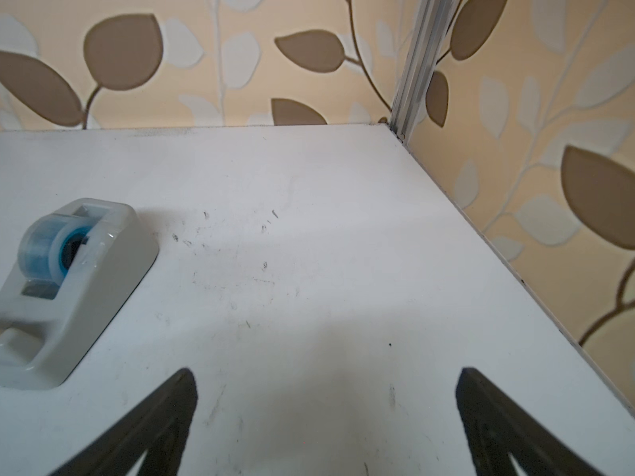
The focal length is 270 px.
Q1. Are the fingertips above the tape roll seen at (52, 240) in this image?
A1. No

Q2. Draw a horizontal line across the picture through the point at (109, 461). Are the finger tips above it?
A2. Yes

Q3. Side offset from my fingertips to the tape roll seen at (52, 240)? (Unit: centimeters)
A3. Left 19.4 centimeters

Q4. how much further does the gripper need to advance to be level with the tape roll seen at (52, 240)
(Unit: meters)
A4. 0.103 meters

